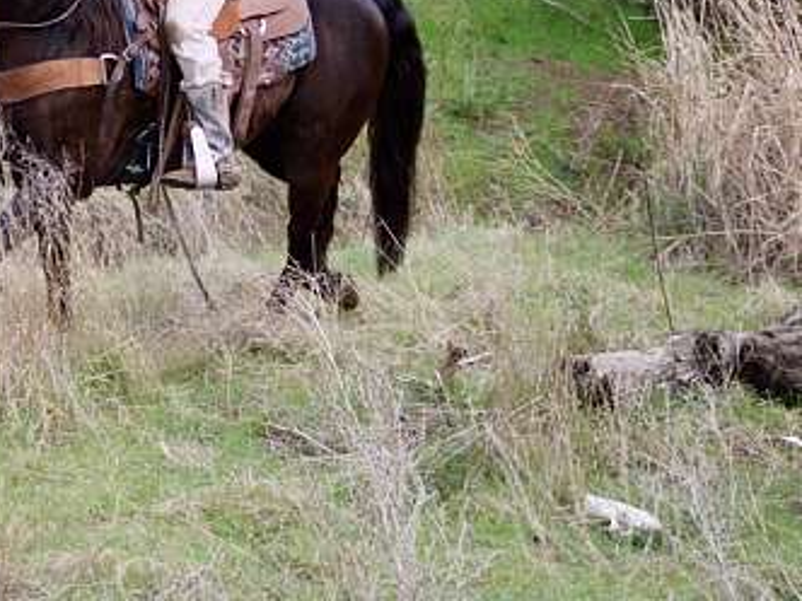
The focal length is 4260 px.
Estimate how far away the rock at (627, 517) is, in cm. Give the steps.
Edges: (582, 506), (662, 528)
Real size ≈ 23.6 cm
Size in pixels = √((662 - 582)² + (528 - 506)²) = 83 px
Distance from the camera = focal length × real size / size in pixels = 4260 × 23.6 / 83 = 1211.3 cm
